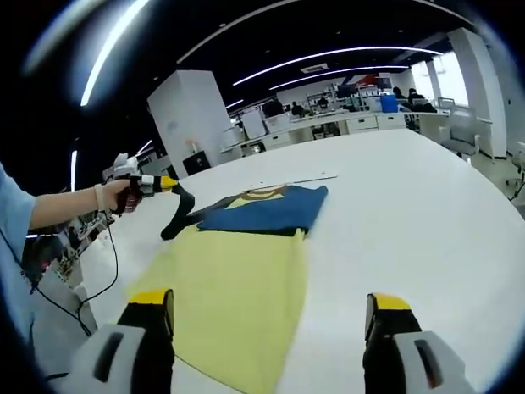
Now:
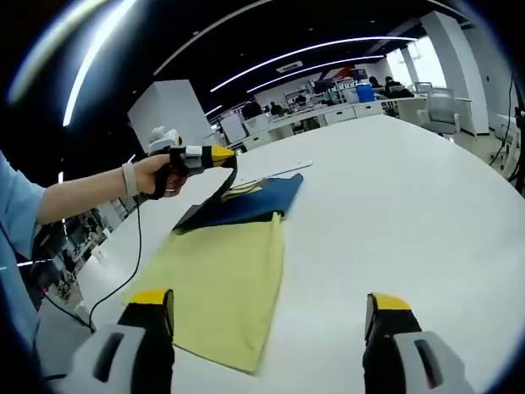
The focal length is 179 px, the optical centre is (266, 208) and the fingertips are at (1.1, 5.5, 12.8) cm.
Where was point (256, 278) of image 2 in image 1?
[277, 299]
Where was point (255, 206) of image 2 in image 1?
[276, 217]
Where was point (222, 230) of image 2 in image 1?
[238, 238]
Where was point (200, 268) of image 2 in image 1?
[212, 276]
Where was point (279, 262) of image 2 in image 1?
[302, 283]
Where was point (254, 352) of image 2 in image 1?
[270, 379]
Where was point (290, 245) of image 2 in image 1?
[314, 264]
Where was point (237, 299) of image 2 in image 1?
[254, 320]
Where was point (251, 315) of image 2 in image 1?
[269, 340]
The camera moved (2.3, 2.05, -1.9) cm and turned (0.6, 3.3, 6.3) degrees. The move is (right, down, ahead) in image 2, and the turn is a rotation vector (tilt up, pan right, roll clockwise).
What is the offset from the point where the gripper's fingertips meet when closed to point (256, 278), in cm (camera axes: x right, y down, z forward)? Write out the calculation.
Same point in image 1: (277, 299)
Lens distortion: too large to triangulate
Estimated depth ≈ 19.6 cm
Right of the camera ≈ -1.1 cm
Down from the camera ≈ 8.1 cm
Offset = (right, down, depth) − fingertips = (-1.1, 8.1, 19.6) − (1.1, 5.5, 12.8) = (-2.2, 2.6, 6.8) cm
Between the fingers? no
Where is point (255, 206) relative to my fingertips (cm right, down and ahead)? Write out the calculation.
Same point in image 1: (276, 217)
Lens distortion: small
Without the rotation = (276, 217) rotated by (-0.6, -3.3, -6.3) degrees = (267, 218)
Disparity in x = 267 − 255 = 12 px
Pixels from centre = 267 − 266 = 1 px
Depth = (focal length × move right − pixels from centre × move ahead) / disparity = (179 × 2.3 − 1 × (-1.9)) / 12 = (411.7 − (-1.9)) / 12 = 413.6 / 12 = 34.5 cm
Right of the camera = (x − centre x) × depth / focal length = (255 − 266) × 34.5 / 179 = -2.1 cm
Down from the camera = (y − centre y) × depth / focal length = (206 − 208) × 34.5 / 179 = -0.4 cm
Offset = (right, down, depth) − fingertips = (-2.1, -0.4, 34.5) − (1.1, 5.5, 12.8) = (-3.2, -5.9, 21.7) cm
Between the fingers? no
